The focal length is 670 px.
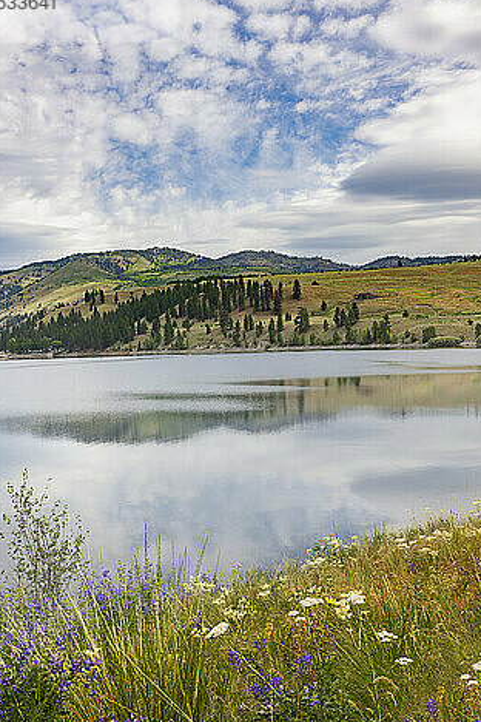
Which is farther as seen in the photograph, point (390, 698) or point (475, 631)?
point (475, 631)

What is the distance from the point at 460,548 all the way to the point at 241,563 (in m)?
5.47

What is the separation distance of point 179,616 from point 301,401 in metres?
39.3

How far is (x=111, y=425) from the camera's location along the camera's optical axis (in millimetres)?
37685

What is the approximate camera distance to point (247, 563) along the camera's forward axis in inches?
564

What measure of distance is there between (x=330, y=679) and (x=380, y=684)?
0.50 m

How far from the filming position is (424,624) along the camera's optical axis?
6.49m

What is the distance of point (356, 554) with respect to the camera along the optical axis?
12.2 m

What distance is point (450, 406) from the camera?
40.9 m

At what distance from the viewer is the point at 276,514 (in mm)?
18472

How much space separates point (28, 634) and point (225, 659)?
1.83 metres

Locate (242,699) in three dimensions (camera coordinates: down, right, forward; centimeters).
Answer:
(259, 2, 499)

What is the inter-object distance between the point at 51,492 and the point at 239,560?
957cm

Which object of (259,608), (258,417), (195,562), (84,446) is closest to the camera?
(259,608)

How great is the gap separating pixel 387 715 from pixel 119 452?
2542 centimetres

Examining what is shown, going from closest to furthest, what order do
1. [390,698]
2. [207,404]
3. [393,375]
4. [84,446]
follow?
[390,698]
[84,446]
[207,404]
[393,375]

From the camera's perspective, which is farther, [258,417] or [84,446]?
[258,417]

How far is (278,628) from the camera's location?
20.8ft

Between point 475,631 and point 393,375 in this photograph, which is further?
point 393,375

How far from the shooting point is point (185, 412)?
4175 cm

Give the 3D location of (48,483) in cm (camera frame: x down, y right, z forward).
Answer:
(431, -671, 2331)

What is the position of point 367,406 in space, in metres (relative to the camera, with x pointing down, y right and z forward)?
(2.94, 8.11, 42.28)

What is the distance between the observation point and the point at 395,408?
4121cm
